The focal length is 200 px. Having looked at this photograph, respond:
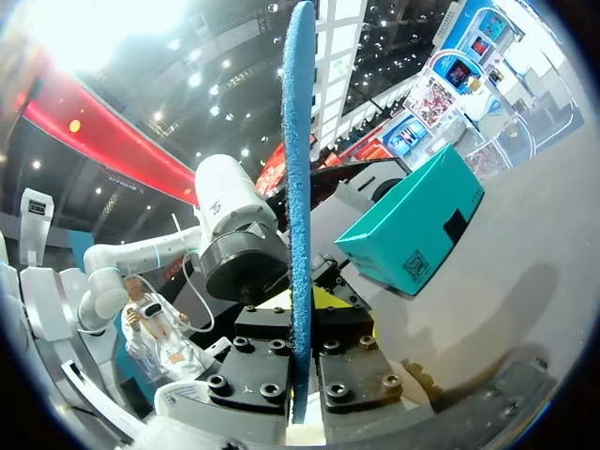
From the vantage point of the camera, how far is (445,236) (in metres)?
0.295

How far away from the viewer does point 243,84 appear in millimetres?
4904

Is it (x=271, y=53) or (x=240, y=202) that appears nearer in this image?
(x=240, y=202)

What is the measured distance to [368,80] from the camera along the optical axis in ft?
22.275

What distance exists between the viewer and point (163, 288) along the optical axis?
251.7 cm

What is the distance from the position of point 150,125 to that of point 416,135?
350.79 inches

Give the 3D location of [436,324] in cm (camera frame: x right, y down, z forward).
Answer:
(16.8, 13.9, 18.4)

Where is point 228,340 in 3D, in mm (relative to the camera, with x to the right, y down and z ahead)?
(-873, 1431, 1835)

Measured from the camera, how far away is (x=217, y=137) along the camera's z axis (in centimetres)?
569.8

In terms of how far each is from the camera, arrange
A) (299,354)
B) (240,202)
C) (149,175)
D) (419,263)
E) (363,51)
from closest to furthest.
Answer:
1. (299,354)
2. (240,202)
3. (419,263)
4. (149,175)
5. (363,51)

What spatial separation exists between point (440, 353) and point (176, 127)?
651.3 centimetres

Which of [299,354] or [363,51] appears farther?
[363,51]

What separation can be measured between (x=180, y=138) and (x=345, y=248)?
20.780 ft

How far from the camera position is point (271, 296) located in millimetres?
191

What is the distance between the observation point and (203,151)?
18.812 ft

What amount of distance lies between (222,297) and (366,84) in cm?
922.2

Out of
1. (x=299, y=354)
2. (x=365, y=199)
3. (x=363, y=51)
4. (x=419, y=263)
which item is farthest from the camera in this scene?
(x=363, y=51)

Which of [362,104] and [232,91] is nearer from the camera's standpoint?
[232,91]

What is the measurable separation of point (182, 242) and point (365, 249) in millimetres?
574

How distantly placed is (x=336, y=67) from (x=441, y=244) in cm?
772.2

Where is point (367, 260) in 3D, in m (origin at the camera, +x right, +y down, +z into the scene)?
(0.135, 0.095, 0.408)

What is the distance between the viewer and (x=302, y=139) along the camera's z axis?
65 mm

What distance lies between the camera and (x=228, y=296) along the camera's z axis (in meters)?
0.166
